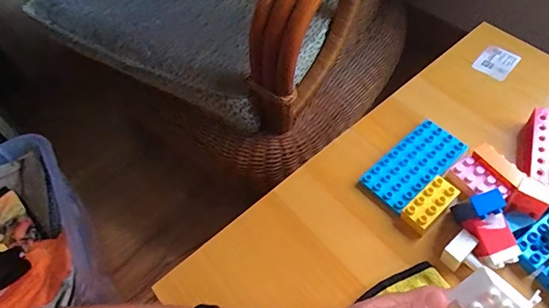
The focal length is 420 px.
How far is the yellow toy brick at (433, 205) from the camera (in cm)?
46.9
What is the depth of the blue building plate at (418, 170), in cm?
50.3
